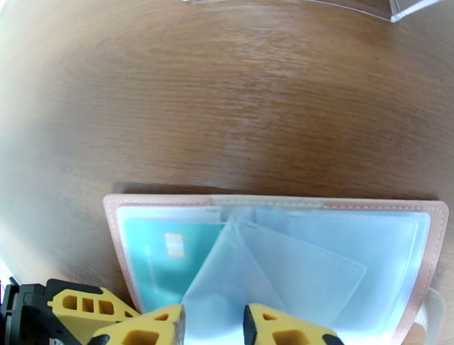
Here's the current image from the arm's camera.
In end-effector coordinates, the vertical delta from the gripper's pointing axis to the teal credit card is 0.010 meters up.
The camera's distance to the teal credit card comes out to 0.105 meters.
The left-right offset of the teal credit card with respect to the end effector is 0.028 meters to the left.
